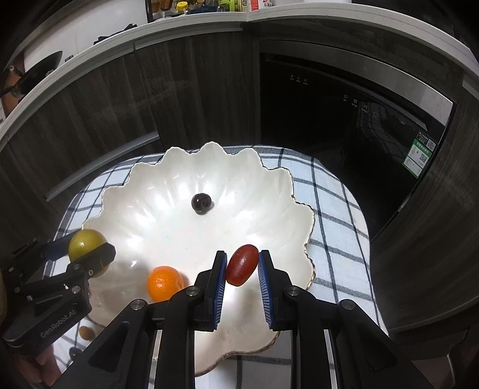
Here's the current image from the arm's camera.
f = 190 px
Suppose the mandarin near (164, 283) gets towed away from the small oblong red fruit near (242, 264). Which side of the mandarin near (164, 283) is at the front, left or right? -> Left
Between the mandarin near (164, 283) and the small oblong red fruit near (242, 264), which has the larger pixel column number, counting from the image's left edge: the small oblong red fruit near (242, 264) or the mandarin near (164, 283)? -> The small oblong red fruit
